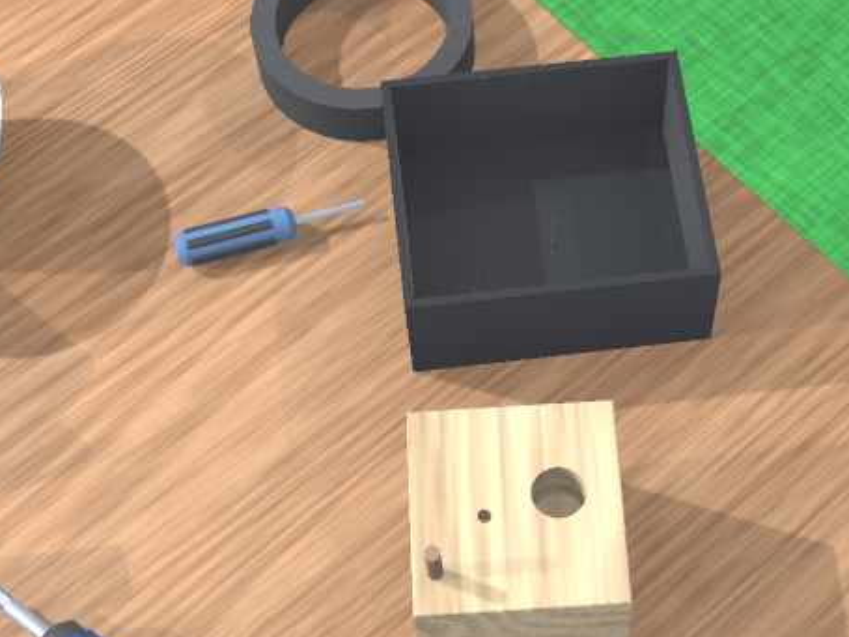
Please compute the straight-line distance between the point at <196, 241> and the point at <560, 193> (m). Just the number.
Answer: 0.154
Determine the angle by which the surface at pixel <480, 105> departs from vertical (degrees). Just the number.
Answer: 0
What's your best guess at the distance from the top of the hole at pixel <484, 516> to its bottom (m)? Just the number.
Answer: 0.008
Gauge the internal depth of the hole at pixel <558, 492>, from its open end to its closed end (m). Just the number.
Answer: 0.023
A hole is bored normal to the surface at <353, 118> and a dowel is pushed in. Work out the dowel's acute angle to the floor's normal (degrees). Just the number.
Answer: 89
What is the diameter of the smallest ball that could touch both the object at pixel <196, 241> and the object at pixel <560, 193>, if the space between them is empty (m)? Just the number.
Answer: 0.012
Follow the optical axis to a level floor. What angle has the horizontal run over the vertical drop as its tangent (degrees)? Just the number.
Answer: 30
